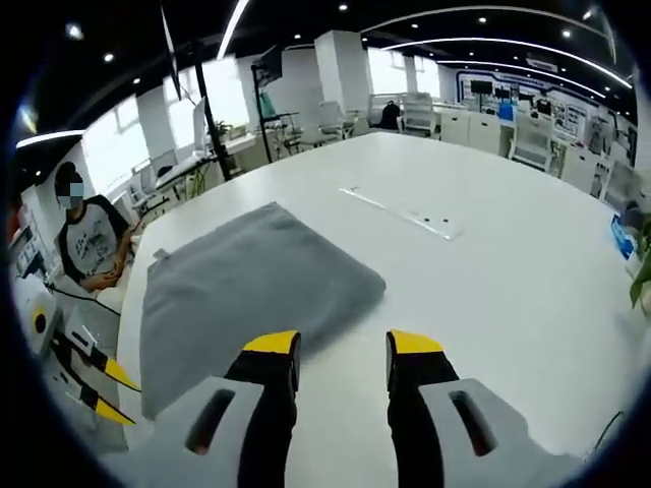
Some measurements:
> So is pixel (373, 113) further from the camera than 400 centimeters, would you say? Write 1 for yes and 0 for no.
0
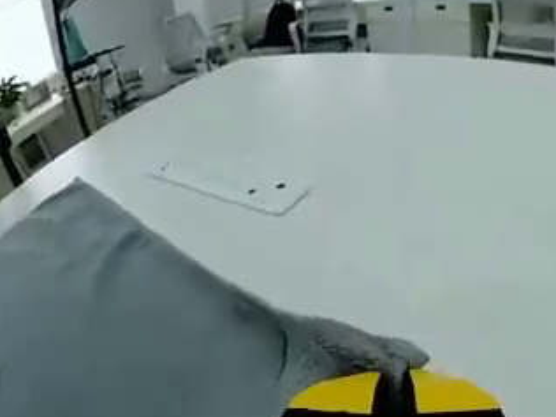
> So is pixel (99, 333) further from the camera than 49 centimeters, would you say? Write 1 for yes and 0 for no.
0
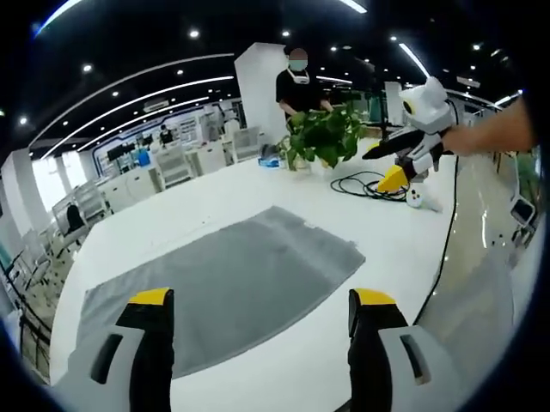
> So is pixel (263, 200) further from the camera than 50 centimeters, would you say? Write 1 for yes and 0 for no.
1
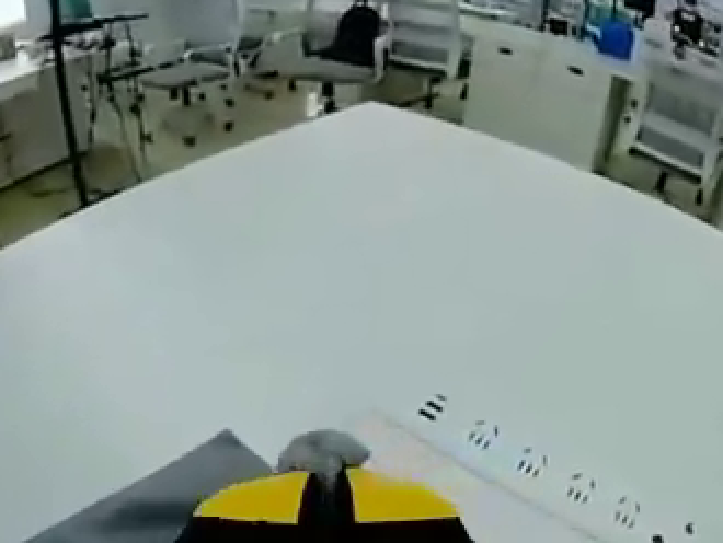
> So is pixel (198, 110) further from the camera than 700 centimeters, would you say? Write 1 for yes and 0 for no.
0
